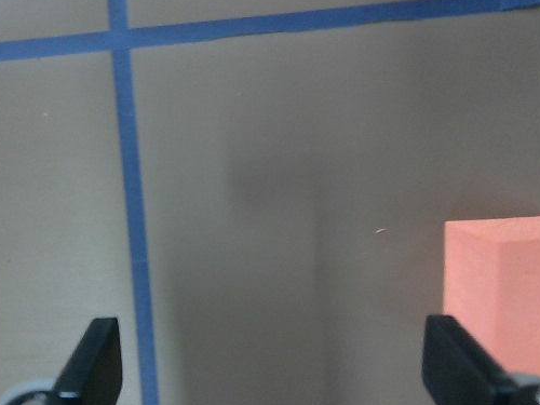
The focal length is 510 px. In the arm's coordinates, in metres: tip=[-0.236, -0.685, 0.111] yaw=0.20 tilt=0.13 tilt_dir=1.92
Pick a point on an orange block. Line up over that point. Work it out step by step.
Orange block: at (508, 266)
Where the gripper would land: (265, 263)
Error right in the picture ≈ 0.100 m
Error up in the picture ≈ 0.009 m
Picture right, in the arm's axes = (cos(yaw), sin(yaw)) = (cos(0.20), sin(0.20)) = (0.980, 0.199)
Picture up, in the arm's axes = (-sin(yaw), cos(yaw)) = (-0.199, 0.980)
Move = error right × picture right + error up × picture up = 0.100 × (0.980, 0.199) + 0.009 × (-0.199, 0.980) = (0.096, 0.029) m
Goal = tip + move = (-0.236, -0.685) + (0.096, 0.029) = (-0.140, -0.656) m
Distance to move = √(0.096² + 0.029²) = 0.100 m
Already lined up (within 0.02 m)? 0.100 ≥ 0.02, so no
